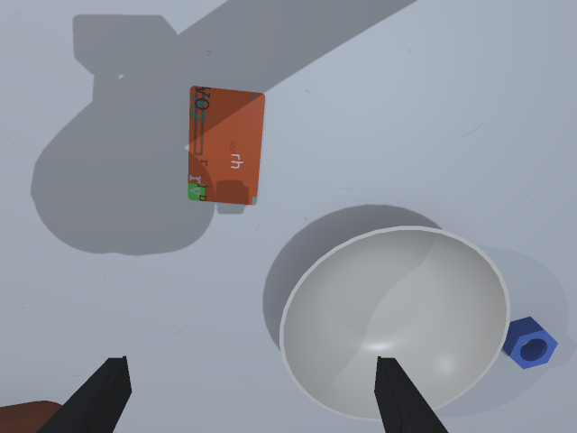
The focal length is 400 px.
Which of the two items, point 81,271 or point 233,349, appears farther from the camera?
point 233,349

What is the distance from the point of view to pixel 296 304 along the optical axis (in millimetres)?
316

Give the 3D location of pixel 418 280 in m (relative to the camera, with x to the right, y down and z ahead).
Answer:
(0.113, 0.056, 0.350)

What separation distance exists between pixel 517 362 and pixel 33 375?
442 mm

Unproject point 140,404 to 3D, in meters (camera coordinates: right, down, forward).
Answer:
(-0.142, 0.180, 0.386)

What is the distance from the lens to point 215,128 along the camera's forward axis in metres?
0.298

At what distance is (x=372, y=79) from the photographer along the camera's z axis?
29.3 cm

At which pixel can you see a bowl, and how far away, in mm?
[396, 314], 361 mm

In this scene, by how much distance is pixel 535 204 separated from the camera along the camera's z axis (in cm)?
33.4

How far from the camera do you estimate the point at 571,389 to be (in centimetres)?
40.9

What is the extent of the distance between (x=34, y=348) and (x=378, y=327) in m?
0.308

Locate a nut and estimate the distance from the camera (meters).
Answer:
(531,349), 0.377 meters

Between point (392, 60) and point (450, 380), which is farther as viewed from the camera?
point (450, 380)

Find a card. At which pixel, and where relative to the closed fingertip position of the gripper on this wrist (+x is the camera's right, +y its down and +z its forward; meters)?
(224,144), offset (-0.037, -0.104, 0.175)

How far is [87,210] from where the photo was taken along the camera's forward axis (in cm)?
31.6

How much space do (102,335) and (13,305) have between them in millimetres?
76

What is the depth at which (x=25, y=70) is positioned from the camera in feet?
0.914

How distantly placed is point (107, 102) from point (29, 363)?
250mm

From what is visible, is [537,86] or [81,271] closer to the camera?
[537,86]

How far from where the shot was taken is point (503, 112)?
306 mm
